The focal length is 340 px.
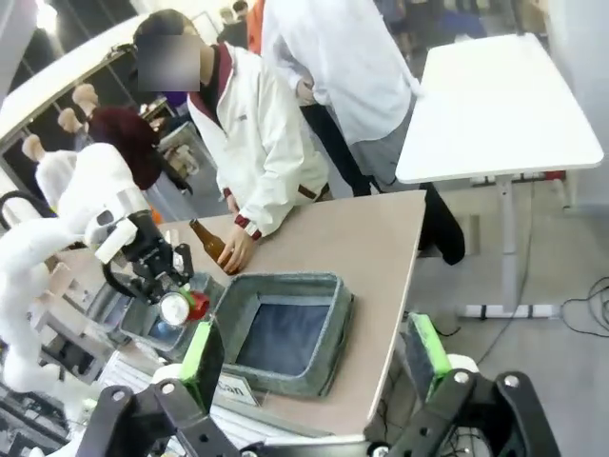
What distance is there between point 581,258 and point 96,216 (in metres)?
1.745

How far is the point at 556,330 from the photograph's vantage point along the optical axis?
1.101 metres

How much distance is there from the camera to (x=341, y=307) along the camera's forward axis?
593 millimetres

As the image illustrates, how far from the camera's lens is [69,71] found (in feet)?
12.557

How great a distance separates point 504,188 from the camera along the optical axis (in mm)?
778

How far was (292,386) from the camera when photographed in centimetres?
51.6

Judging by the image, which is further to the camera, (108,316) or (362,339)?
(108,316)

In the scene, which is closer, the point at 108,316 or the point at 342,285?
the point at 342,285

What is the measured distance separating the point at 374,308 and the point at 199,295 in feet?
1.025

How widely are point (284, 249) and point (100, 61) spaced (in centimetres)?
526.9

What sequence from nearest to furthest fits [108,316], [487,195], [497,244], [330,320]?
1. [330,320]
2. [108,316]
3. [497,244]
4. [487,195]

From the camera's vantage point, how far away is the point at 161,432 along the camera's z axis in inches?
3.60

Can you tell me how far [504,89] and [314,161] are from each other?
602mm

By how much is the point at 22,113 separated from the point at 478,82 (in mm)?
5297

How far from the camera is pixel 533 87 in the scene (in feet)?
2.437

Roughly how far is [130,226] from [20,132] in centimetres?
493.5

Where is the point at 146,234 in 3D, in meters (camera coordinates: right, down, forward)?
(-0.248, -0.002, 0.499)

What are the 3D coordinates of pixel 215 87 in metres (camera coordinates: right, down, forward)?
(-0.232, -0.386, 0.815)

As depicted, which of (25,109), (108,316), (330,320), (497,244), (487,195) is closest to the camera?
(330,320)

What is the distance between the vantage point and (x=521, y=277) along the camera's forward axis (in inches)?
52.38

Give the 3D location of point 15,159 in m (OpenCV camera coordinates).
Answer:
(-4.007, -1.061, 3.441)

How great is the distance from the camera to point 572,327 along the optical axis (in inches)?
41.73

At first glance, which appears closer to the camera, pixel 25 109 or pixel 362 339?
pixel 362 339
